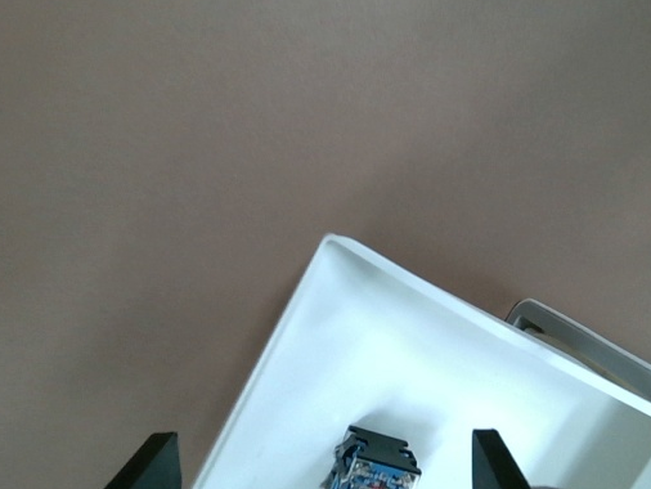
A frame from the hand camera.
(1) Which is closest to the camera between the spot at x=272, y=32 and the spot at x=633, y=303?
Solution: The spot at x=272, y=32.
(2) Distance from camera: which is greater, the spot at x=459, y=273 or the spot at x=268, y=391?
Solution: The spot at x=459, y=273.
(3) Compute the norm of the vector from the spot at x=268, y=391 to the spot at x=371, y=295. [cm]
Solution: About 6.7 centimeters.
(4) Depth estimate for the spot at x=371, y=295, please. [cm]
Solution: About 23.6 centimeters.
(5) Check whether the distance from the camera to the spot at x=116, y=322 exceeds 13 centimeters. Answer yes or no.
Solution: Yes.
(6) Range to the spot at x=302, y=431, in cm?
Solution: About 24.7 centimeters.
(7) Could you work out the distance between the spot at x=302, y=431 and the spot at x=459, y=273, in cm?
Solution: About 14.3 centimeters.
